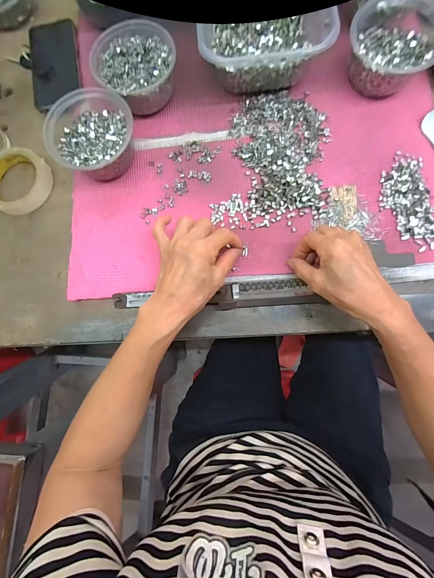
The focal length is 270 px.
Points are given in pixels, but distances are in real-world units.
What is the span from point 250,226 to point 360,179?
0.165 metres

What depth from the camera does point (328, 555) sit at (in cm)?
22.6

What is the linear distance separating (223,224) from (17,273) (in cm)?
30.9

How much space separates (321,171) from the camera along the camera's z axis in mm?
383

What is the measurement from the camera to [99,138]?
385mm

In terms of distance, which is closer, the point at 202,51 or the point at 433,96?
the point at 202,51

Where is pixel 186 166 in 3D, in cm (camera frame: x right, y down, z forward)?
(-4.3, -17.8, 39.7)

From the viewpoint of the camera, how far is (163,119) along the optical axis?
1.372ft

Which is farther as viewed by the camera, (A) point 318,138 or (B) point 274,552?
(A) point 318,138

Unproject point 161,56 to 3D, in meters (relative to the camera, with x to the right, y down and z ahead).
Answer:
(-0.076, -0.321, 0.378)

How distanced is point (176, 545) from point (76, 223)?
1.278ft

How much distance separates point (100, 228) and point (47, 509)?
1.058 ft

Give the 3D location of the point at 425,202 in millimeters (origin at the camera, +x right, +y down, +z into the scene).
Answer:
(273, -113, 359)

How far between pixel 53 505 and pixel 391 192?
521 millimetres

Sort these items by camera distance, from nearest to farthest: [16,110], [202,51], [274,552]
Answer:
1. [274,552]
2. [202,51]
3. [16,110]

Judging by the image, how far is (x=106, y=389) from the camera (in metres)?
0.300

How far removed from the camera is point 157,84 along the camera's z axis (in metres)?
0.370

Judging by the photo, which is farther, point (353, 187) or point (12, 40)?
point (12, 40)

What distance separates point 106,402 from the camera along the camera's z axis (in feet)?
0.971

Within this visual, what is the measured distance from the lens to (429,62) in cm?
34.2

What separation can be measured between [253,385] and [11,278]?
0.438 m

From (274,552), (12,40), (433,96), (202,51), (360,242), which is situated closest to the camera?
(274,552)

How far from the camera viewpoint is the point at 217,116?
1.348ft
